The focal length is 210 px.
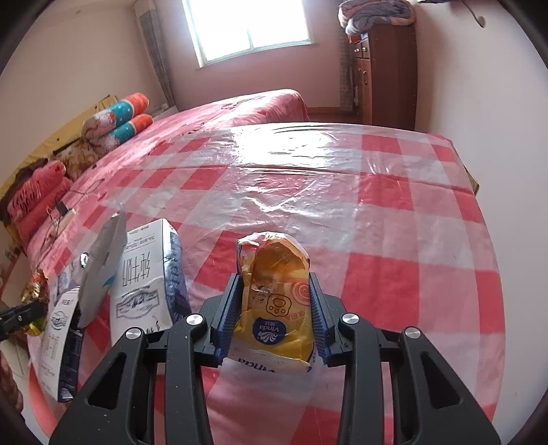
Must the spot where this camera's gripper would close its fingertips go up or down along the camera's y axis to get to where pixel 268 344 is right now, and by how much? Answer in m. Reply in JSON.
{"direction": "down", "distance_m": 0.020}

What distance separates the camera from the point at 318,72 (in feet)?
5.947

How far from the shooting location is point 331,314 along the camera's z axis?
3.26 inches

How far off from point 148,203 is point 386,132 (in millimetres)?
381

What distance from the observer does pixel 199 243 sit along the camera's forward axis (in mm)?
190

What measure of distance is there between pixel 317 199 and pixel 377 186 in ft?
0.222

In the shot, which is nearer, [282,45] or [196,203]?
[196,203]

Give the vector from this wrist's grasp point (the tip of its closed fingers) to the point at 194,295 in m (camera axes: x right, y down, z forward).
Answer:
(-0.065, 0.018, 0.022)

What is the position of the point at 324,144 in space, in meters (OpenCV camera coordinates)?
(0.068, -0.114, 0.278)

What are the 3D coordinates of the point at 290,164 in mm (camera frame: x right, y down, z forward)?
(17, -77, 255)

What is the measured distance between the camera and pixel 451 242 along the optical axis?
0.136 metres

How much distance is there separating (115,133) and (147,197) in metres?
1.806

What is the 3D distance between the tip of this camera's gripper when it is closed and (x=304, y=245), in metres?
0.048

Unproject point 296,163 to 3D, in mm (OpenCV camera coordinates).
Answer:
(25, -78, 254)

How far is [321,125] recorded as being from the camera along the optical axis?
0.328 metres

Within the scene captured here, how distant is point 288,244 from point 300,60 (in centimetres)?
245.2

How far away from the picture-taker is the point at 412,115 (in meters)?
1.013

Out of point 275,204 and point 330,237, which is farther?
point 275,204

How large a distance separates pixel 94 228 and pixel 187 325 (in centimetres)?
33.4

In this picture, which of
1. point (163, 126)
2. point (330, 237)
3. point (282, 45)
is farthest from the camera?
point (282, 45)

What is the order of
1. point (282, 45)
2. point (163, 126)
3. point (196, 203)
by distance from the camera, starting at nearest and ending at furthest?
point (196, 203), point (163, 126), point (282, 45)

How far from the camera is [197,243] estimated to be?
0.190m

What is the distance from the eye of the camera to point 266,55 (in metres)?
1.802

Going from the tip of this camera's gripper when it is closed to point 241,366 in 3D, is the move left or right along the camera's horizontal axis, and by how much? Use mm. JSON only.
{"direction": "left", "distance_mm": 23}

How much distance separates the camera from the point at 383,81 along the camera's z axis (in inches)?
36.50

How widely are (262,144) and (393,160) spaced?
0.195m
